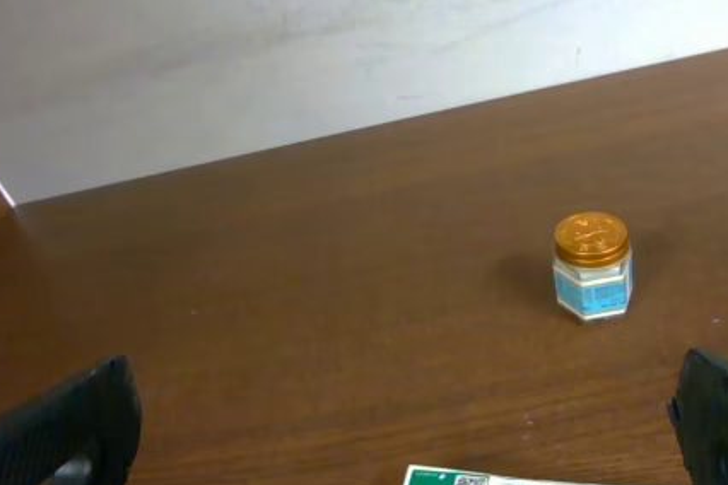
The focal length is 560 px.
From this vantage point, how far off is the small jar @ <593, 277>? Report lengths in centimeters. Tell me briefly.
Seen from the camera, the small jar @ <593, 277> lies at a depth of 30.0 cm.
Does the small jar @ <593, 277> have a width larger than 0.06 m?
no
